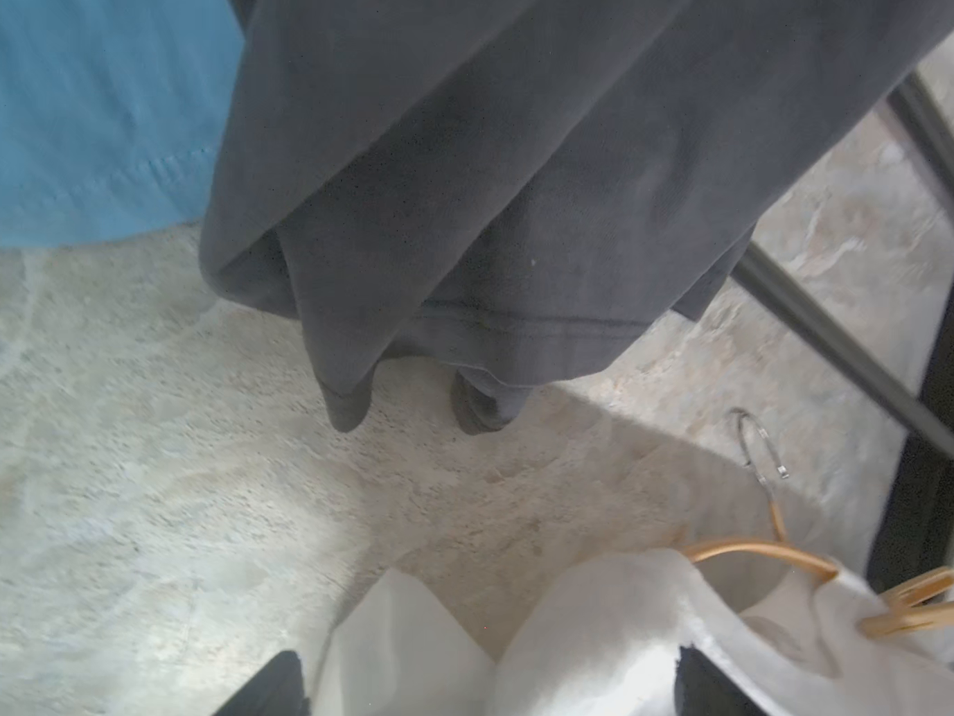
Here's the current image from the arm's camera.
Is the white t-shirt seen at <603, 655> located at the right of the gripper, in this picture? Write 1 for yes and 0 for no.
1
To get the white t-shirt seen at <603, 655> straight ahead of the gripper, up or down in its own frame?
Go down.
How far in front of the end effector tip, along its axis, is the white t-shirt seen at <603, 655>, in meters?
0.022m more.
